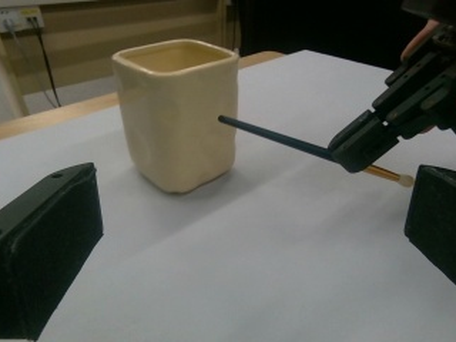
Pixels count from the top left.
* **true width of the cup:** 9.7 cm
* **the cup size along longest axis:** 14.0 cm
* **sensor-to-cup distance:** 21.2 cm
